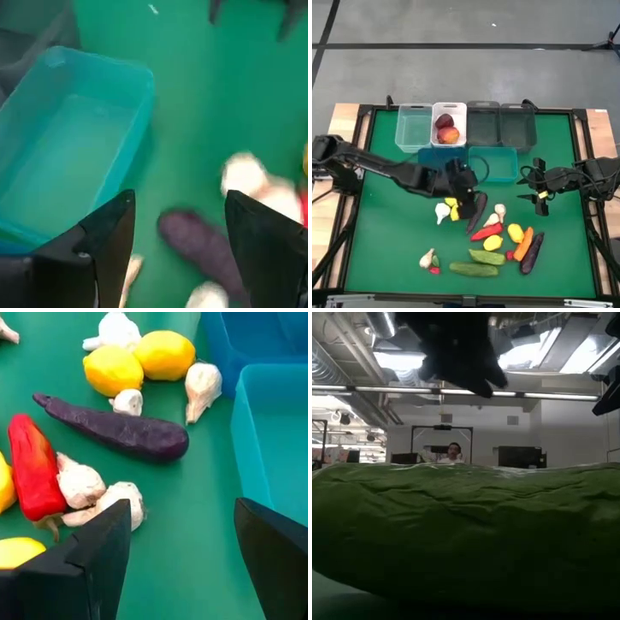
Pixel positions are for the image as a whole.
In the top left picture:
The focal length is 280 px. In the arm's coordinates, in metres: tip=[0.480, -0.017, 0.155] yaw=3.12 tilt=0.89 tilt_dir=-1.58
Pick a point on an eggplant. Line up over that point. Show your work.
Eggplant: pixel (202, 248)
Where the gripper would land: (163, 271)
Gap right in the image ~ 0.030 m
Gap up in the image ~ 0.012 m
Image right, in the arm's axes = (cos(yaw), sin(yaw)) = (cos(3.12), sin(3.12)) = (-1.000, 0.022)
Image up, in the arm's axes = (-sin(yaw), cos(yaw)) = (-0.022, -1.000)
Move = gap right * image right + gap up * image up = 0.030 * (-1.000, 0.022) + 0.012 * (-0.022, -1.000) = (-0.030, -0.011) m
Target = tip + move = (0.480, -0.017) + (-0.030, -0.011) = (0.450, -0.028) m
Length of the move = sqrt((-0.030)**2 + (-0.011)**2) = 0.032 m
Lined up already (within 0.02 m)? 0.032 >= 0.02, so no
